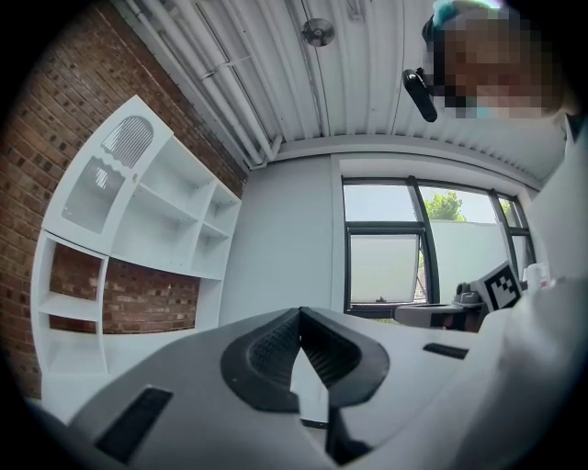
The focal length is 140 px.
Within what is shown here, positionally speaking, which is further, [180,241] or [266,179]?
[266,179]

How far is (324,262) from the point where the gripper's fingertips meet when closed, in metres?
0.982

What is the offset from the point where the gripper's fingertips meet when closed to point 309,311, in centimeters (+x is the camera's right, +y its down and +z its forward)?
(0.2, 0.3, -1.5)

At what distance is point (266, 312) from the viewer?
1.019 meters

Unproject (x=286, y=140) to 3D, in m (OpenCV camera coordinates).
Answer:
(-0.123, -1.179, 1.514)

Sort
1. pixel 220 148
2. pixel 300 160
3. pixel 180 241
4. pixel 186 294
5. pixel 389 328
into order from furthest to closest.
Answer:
pixel 300 160 > pixel 220 148 > pixel 186 294 > pixel 180 241 > pixel 389 328

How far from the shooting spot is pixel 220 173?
1.201 meters

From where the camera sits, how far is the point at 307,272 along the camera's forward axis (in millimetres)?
1061

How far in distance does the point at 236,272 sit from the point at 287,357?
127.2 centimetres

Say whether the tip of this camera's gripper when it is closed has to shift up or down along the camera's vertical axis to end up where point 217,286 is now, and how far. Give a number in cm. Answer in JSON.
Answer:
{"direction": "down", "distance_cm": 30.1}

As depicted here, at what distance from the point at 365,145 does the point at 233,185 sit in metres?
1.491

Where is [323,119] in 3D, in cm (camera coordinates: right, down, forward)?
(29.0, -122.5, 119.2)

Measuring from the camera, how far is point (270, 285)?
1088 millimetres

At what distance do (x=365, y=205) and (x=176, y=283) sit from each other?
1.919 m

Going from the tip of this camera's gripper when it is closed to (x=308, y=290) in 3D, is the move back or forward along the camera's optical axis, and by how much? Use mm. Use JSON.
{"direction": "forward", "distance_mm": 902}

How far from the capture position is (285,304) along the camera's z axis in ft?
3.321

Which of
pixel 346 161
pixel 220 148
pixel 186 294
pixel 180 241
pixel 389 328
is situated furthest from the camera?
pixel 346 161

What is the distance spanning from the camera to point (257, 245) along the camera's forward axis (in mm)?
1246

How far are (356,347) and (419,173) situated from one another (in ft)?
6.920

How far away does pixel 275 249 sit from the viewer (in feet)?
3.904

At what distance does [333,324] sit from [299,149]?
66.70 inches

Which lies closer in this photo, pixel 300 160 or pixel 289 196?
pixel 289 196

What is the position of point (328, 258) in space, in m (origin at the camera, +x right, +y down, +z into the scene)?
(0.252, 0.175, 1.061)

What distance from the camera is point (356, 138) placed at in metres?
1.278

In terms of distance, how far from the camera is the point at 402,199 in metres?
1.395

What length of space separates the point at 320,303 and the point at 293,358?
0.977 m

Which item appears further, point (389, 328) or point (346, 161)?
point (346, 161)
